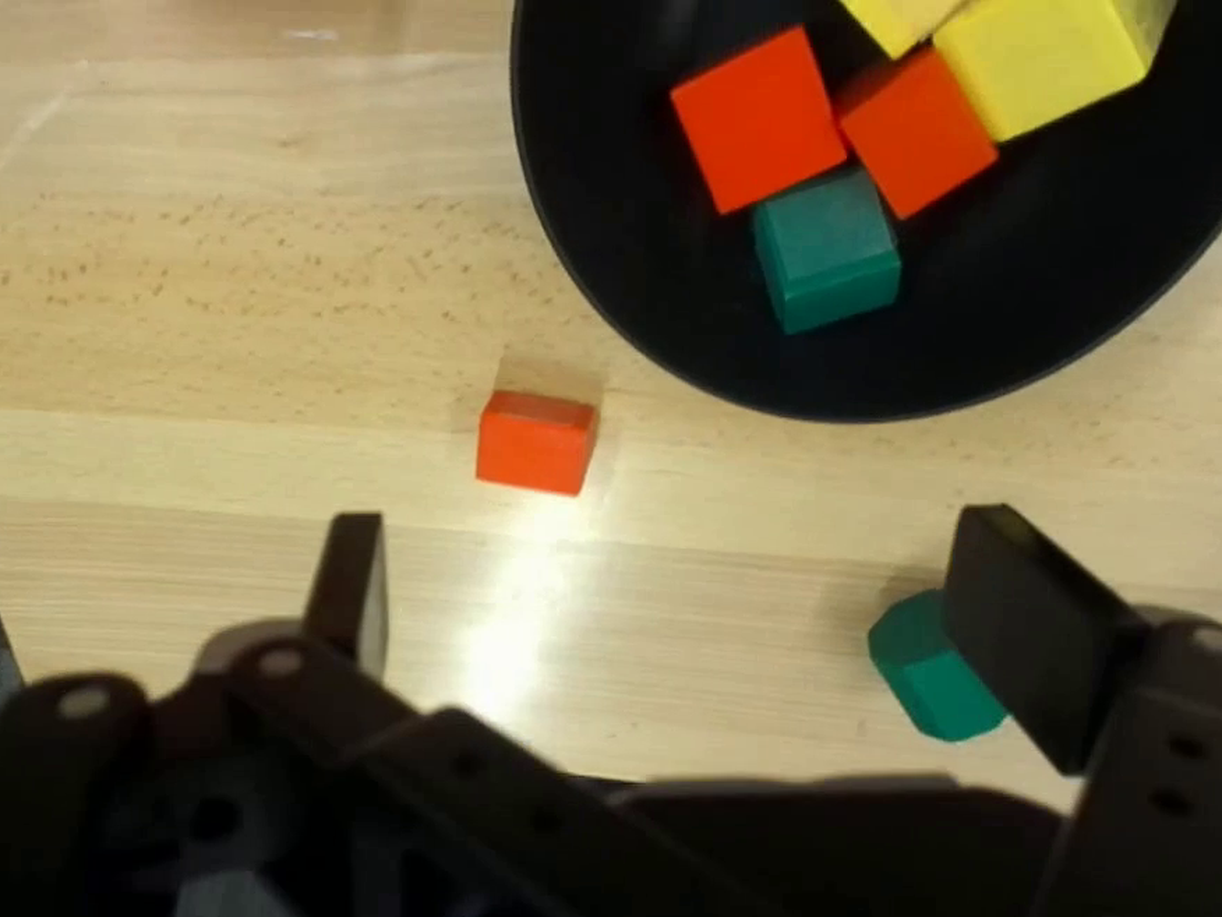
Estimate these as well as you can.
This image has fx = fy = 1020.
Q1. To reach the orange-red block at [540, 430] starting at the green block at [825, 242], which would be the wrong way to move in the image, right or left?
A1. right

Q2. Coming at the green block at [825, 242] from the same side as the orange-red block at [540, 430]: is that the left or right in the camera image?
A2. left

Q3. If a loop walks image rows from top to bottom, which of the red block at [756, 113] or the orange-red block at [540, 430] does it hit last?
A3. the orange-red block

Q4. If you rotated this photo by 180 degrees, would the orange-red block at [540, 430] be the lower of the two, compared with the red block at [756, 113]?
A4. no

